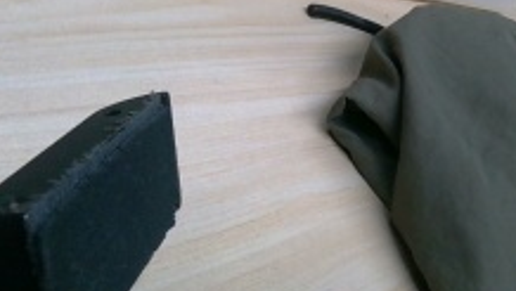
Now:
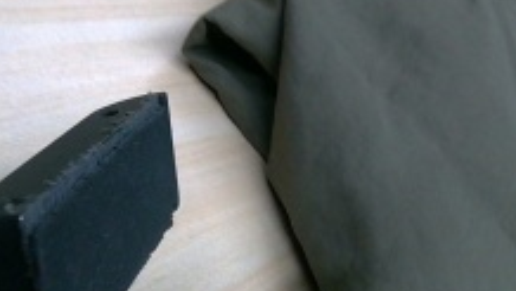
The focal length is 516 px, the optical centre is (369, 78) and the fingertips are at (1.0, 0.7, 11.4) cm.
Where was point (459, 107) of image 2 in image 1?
out of view
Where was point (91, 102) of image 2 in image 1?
[269, 159]
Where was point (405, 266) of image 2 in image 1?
[505, 288]
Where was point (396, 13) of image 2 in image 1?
[483, 89]
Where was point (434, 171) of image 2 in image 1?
out of view
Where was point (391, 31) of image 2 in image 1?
[481, 104]
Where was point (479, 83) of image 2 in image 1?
out of view
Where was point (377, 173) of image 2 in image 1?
[480, 216]
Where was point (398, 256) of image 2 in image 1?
[500, 280]
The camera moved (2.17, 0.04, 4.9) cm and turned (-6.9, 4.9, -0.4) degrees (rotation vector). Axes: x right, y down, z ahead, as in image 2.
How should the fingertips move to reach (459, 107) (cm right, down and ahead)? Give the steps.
Match in image 1: out of view, so can't triangulate
Estimated depth ≈ 18.6 cm
Right of the camera = (x - centre x) · depth / focal length = (459 - 369) · 18.6 / 516 = 3.2 cm
Down from the camera = (y - centre y) · depth / focal length = (107 - 78) · 18.6 / 516 = 1.0 cm
From the fingertips = (right, down, depth) - fingertips = (3.2, 1.0, 18.6) - (1.0, 0.7, 11.4) = (2.2, 0.3, 7.2) cm
If I closed now, would that point be between the fingertips? no
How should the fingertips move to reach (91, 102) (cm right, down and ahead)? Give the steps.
Match in image 1: (269, 159)
Lens distortion: small
With the camera's turn undone = (269, 159) rotated by (6.9, -4.9, 0.4) degrees = (223, 96)
Parallax in x = 223 - 91 = 132 px
Pixels from centre = 223 - 369 = -146 px
Depth = (focal length · move right - pixels from centre · move ahead) / parallax = (516 · 2.17 - (-146) · 4.9) / 132 = (1119.72 - (-715.4)) / 132 = 1835.12 / 132 = 13.9 cm
Right of the camera = (x - centre x) · depth / focal length = (91 - 369) · 13.9 / 516 = -7.5 cm
Down from the camera = (y - centre y) · depth / focal length = (102 - 78) · 13.9 / 516 = 0.6 cm
From the fingertips = (right, down, depth) - fingertips = (-7.5, 0.6, 13.9) - (1.0, 0.7, 11.4) = (-8.5, -0.1, 2.5) cm
If I closed now, would that point be between the fingertips? no
